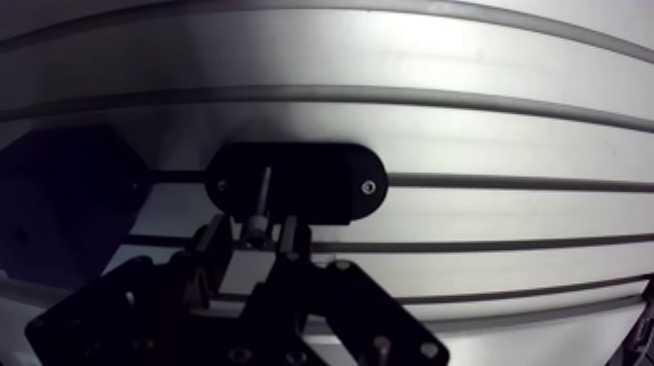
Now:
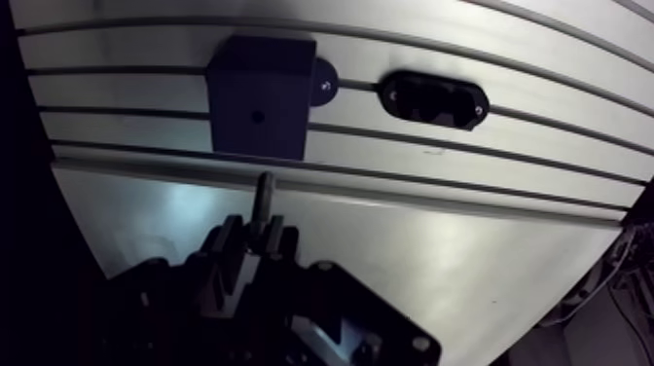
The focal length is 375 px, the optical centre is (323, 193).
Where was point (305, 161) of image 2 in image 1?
hidden
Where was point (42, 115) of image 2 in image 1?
out of view
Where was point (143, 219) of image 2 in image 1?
hidden
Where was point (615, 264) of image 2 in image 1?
[641, 349]
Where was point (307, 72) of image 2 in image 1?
[53, 167]
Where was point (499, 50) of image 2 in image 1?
[383, 77]
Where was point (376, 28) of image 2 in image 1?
[179, 87]
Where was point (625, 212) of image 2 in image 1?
[646, 281]
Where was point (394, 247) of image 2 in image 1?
out of view
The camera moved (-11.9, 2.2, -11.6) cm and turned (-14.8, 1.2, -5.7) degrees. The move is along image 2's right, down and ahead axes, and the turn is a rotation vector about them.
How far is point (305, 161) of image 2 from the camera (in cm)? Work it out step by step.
Match in image 1: hidden, so can't triangulate
Depth by eye ≈ 38.4 cm
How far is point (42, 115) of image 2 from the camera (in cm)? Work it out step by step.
Match in image 1: out of view, so can't triangulate
Depth by eye ≈ 34.9 cm
